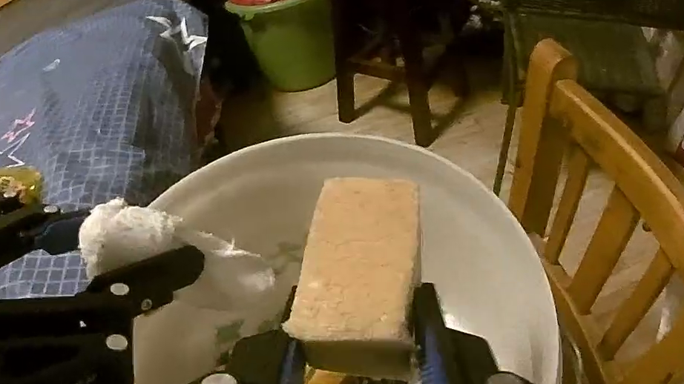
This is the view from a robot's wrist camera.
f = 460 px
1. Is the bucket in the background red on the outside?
No, the outside of the bucket is green.
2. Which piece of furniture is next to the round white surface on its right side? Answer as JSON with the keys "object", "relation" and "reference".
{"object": "wooden chair", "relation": "next to", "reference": "round white surface"}
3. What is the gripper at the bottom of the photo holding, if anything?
a tan rectangular block
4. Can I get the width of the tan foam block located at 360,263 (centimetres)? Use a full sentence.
To grasp the tan foam block located at 360,263, the gripper must open about 3.0 cm.
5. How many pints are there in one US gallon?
8 pints
